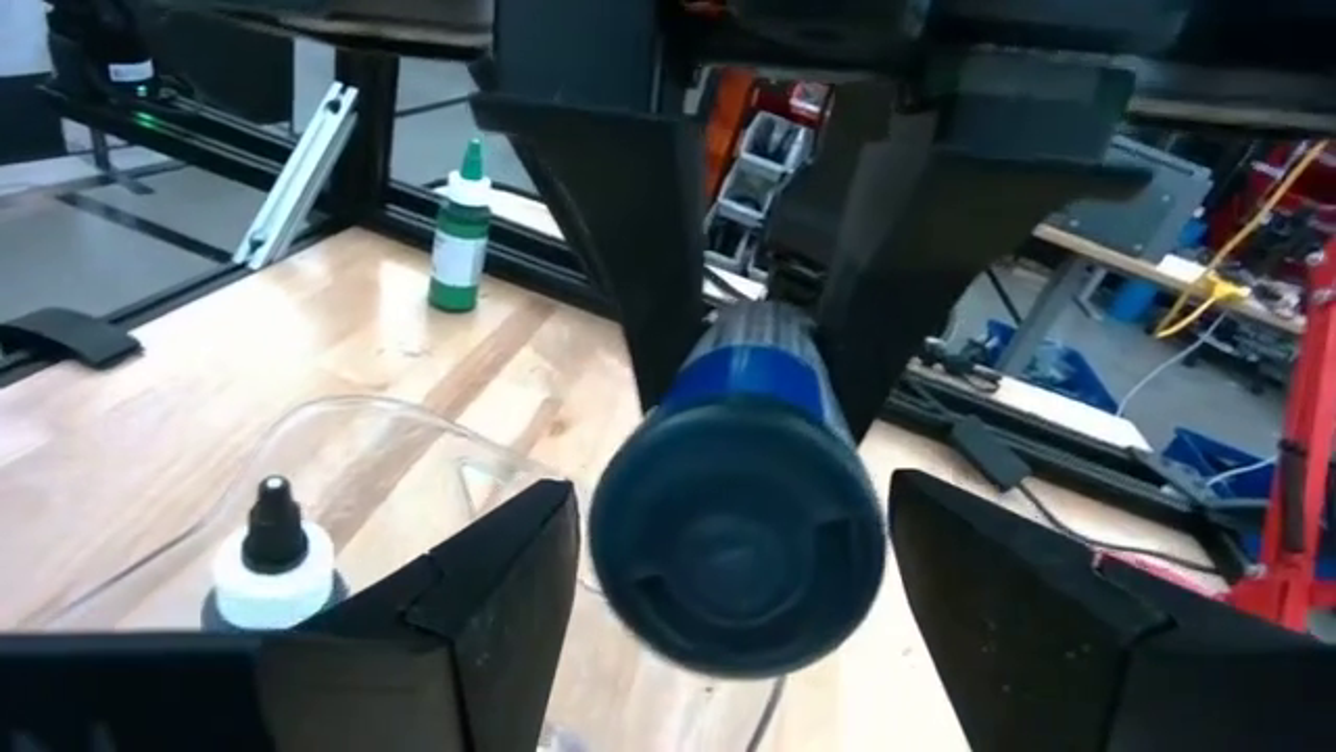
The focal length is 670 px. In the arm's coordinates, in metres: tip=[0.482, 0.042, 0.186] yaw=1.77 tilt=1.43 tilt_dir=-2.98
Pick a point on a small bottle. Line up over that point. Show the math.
Small bottle: at (466, 195)
Going straight down, the gripper lands at: (737, 494)
Error right in the image ≈ -0.134 m
Error up in the image ≈ 0.364 m
Image right, in the arm's axes = (cos(yaw), sin(yaw)) = (cos(1.77), sin(1.77)) = (-0.198, 0.980)
Image up, in the arm's axes = (-sin(yaw), cos(yaw)) = (-0.980, -0.198)
Move = error right · image right + error up · image up = -0.134 · (-0.198, 0.980) + 0.364 · (-0.980, -0.198) = (-0.330, -0.203) m
Goal = tip + move = (0.482, 0.042) + (-0.330, -0.203) = (0.152, -0.161) m
Length of the move = √((-0.330)² + (-0.203)²) = 0.387 m
Already lined up (within 0.02 m)? 0.387 ≥ 0.02, so no
